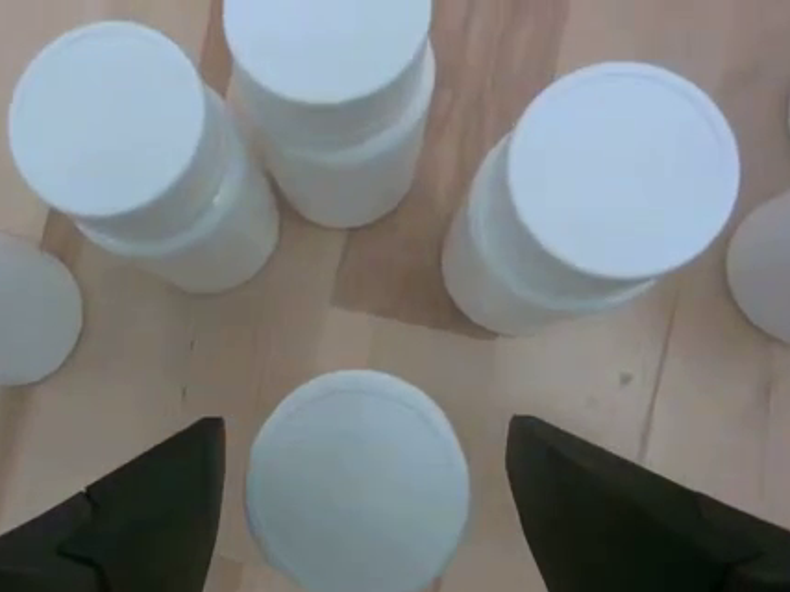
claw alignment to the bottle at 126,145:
left by 0.042 m / up by 0.050 m
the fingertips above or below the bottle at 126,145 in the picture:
below
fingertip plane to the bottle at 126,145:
0.012 m
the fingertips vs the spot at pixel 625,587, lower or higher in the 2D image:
higher
